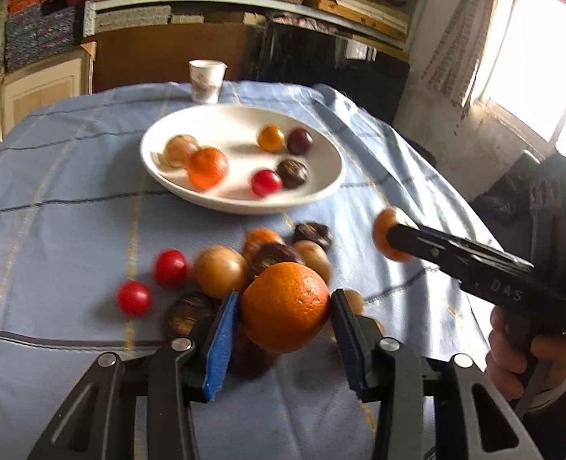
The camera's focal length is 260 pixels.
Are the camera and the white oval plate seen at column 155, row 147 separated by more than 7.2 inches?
Yes
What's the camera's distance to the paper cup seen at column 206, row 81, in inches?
16.8
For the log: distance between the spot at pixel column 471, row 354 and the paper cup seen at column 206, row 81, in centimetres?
59.6
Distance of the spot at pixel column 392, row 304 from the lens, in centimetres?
22.3
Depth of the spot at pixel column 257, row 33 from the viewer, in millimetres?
1022
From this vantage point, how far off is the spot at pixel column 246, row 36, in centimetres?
101.7
